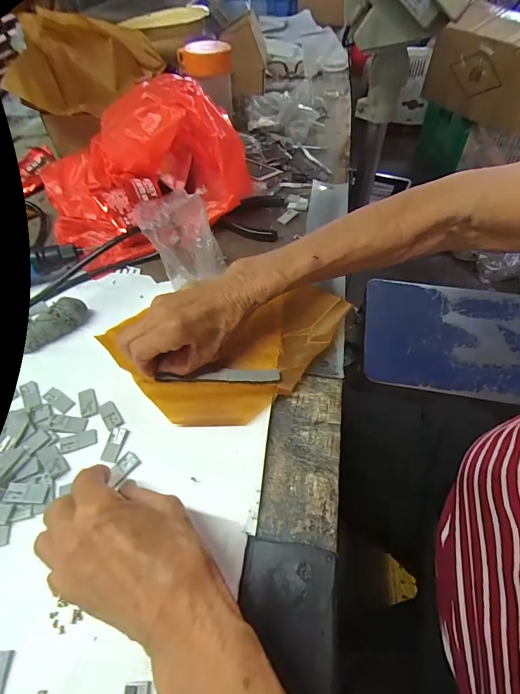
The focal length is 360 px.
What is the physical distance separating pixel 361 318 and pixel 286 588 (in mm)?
1063

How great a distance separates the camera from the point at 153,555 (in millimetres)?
174

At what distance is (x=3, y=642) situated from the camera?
22.0cm

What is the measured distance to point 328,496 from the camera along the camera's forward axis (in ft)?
0.873

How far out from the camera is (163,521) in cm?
19.0

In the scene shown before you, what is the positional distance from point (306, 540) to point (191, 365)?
16.0 cm

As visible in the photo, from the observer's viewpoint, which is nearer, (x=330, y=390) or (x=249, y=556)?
(x=249, y=556)

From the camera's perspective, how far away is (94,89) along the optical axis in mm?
635

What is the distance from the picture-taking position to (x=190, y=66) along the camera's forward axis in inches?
23.34

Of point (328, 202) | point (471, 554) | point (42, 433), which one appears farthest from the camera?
point (328, 202)

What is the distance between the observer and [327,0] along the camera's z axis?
1.354 metres

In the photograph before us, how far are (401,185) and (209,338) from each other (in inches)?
74.47

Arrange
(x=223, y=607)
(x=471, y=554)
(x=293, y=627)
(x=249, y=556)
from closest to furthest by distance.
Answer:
(x=223, y=607) < (x=293, y=627) < (x=249, y=556) < (x=471, y=554)

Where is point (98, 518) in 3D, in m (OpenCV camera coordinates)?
(-0.080, 0.085, 0.178)

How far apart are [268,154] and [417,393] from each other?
681 mm

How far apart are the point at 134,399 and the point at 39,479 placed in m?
0.091

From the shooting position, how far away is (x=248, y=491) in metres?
0.263

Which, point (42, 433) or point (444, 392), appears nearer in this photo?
point (42, 433)

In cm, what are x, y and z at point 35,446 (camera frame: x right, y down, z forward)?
(-18.3, 8.1, 29.2)

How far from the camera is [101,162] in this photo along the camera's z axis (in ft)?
1.609

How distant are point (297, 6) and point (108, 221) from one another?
1.676 metres

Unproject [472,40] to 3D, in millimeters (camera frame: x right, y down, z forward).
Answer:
(759, -1094, 1276)

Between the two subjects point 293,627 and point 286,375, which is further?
point 286,375
